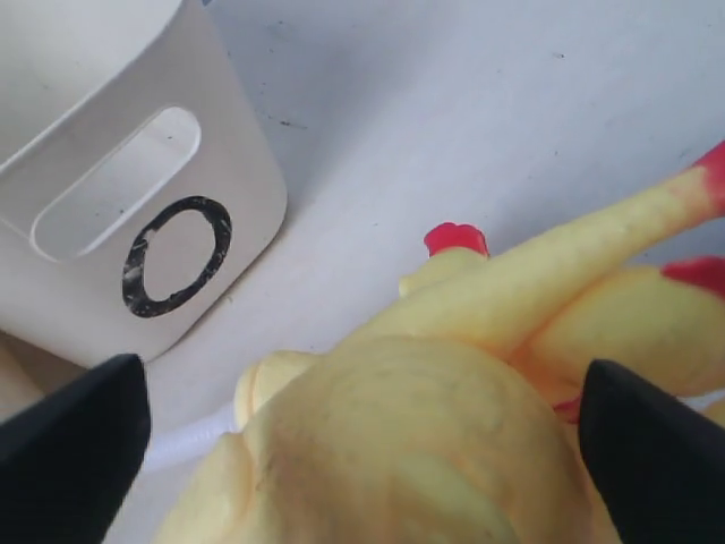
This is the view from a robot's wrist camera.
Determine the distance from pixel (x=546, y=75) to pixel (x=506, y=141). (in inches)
Close to 2.3in.
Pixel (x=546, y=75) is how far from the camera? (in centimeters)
The camera is 35.3cm from pixel (x=546, y=75).
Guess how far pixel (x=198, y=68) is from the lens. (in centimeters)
It's roughly 23.3cm from the lens.
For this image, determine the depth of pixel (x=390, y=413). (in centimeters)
The depth is 10.5cm.
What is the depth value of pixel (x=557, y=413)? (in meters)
Its depth is about 0.124m.
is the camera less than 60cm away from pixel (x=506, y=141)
Yep
